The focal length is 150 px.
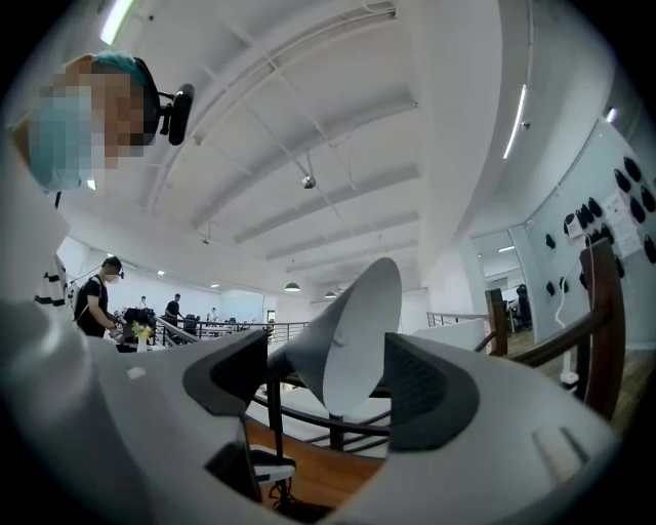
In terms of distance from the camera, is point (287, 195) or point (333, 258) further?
point (333, 258)

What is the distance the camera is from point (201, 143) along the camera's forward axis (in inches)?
68.10

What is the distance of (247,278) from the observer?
5190 millimetres

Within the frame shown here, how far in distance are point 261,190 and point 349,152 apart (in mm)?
1891

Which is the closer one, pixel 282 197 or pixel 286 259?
pixel 282 197

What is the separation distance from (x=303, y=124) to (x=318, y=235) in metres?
3.079

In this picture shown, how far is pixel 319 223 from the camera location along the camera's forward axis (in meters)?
4.091

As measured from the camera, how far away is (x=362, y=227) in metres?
4.326

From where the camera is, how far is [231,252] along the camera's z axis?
464.8cm

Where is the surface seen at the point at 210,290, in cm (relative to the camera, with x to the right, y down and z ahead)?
(-451.2, 128.5, 525.5)

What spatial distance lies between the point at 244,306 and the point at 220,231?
3283mm

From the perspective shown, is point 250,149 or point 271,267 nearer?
point 250,149

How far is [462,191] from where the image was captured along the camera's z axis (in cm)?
138.9

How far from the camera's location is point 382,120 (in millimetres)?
1767

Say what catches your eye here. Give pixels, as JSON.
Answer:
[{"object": "shade", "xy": [349, 334]}]

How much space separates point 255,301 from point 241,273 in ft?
5.376

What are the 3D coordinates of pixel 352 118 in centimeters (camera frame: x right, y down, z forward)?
(39.0, -201.9, 177.7)

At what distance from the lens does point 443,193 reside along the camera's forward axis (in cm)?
195.2
